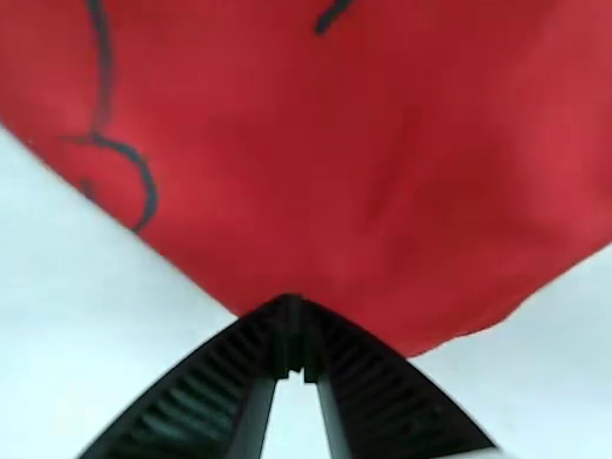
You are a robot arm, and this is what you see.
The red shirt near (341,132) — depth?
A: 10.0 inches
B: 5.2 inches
B
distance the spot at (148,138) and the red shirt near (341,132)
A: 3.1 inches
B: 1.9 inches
B
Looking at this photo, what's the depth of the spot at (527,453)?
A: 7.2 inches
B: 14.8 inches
A
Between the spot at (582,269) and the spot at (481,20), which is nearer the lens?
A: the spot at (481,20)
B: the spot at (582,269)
A
